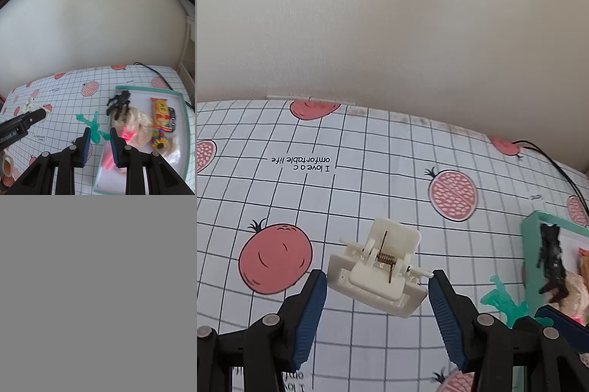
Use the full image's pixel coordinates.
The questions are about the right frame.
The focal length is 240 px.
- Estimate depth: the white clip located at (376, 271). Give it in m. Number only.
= 0.105
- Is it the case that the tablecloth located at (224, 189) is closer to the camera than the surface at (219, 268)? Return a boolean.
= False
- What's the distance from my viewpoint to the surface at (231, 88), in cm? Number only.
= 31.2
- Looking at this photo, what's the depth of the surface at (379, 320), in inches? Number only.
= 6.9
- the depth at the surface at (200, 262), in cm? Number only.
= 15.5
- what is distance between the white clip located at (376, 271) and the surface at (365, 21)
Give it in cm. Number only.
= 33.0
